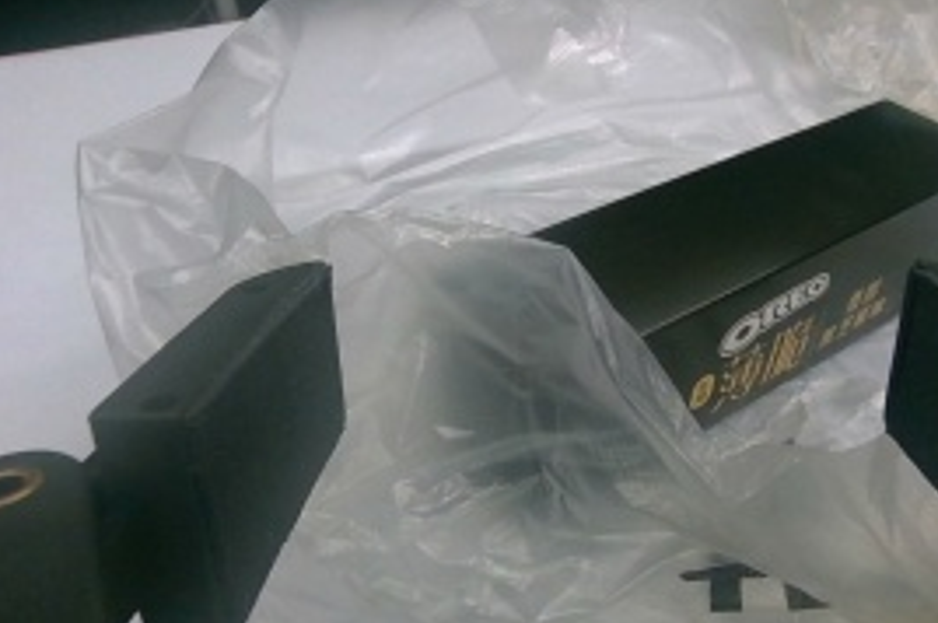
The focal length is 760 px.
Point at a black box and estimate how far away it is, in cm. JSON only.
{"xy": [750, 260], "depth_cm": 19.3}
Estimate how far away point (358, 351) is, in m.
0.143
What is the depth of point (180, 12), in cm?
162.1
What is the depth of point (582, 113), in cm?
30.4
